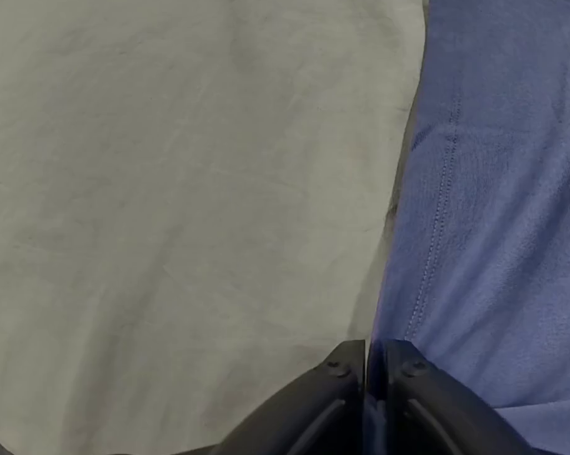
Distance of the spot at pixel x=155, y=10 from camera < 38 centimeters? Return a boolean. True
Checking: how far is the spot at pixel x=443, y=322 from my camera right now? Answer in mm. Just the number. 118
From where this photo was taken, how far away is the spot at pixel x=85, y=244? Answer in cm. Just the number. 15.8
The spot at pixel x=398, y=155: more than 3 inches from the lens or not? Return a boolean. True
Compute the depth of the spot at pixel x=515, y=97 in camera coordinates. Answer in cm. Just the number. 13.9
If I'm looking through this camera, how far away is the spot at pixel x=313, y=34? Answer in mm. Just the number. 175
